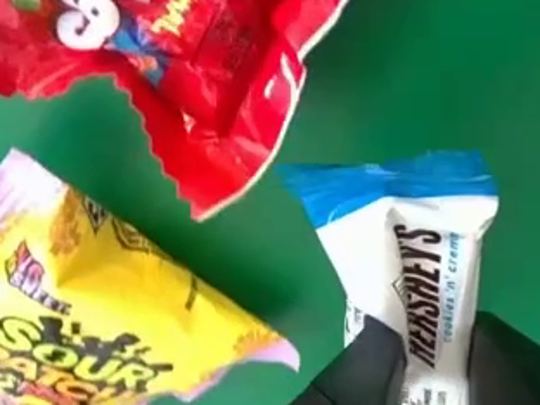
Prompt: Estimate the distance that separates the spot at x=128, y=108 and the spot at x=82, y=291. (Unit: meters) A rough figure will do.
Response: 0.04 meters

Prompt: What's the distance from my viewpoint to the yellow Sour Patch packet at x=56, y=319? (Unit: meters) A rough figure will do.
Response: 0.12 meters

Prompt: How far would I have to move to get from the yellow Sour Patch packet at x=56, y=319 to the spot at x=265, y=109 in a straight line? (Unit: meters) A rough figure will do.
Response: 0.06 meters

Prompt: Does the spot at x=265, y=109 or the spot at x=82, y=291 sit farther from the camera?
Response: the spot at x=82, y=291

Prompt: Judging from the image, how far is the spot at x=322, y=30 from the spot at x=450, y=102? (Unit: meters) A rough figure will do.
Response: 0.03 meters

Prompt: So how far is the spot at x=528, y=293 from the spot at x=217, y=135? (Unit: meters) A rough figure will do.
Response: 0.09 meters

Prompt: Estimate how far from the lens the spot at x=322, y=30 is. (Unit: meters) A rough figure will do.
Response: 0.09 meters

Prompt: What distance is the spot at x=528, y=293 from the camera at? (Unit: meters) A rough figure will do.
Response: 0.13 meters

